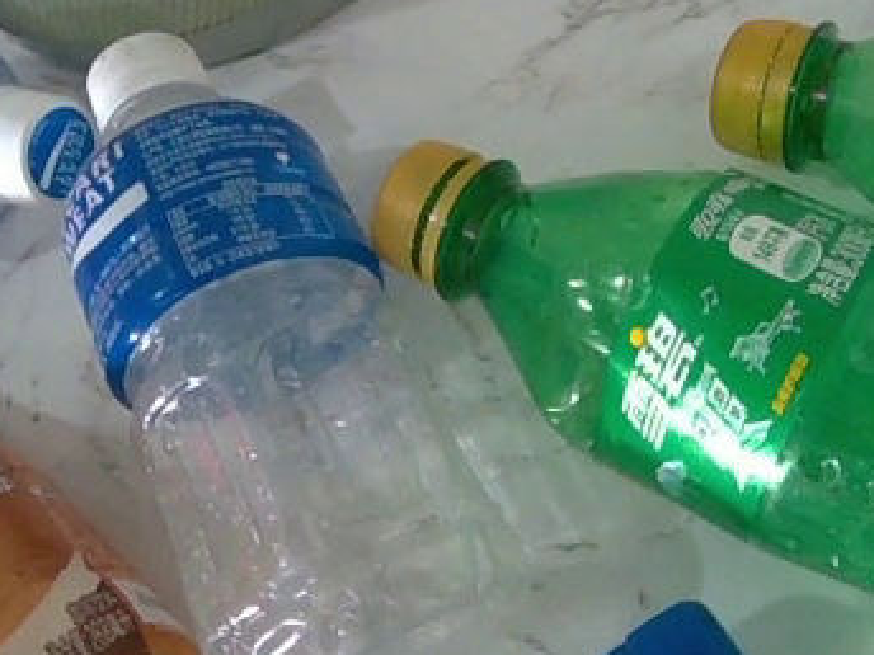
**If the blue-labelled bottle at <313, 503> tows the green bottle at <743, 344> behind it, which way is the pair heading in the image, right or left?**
Left.

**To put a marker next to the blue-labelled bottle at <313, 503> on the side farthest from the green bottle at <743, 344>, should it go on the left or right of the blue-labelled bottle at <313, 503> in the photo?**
Left.

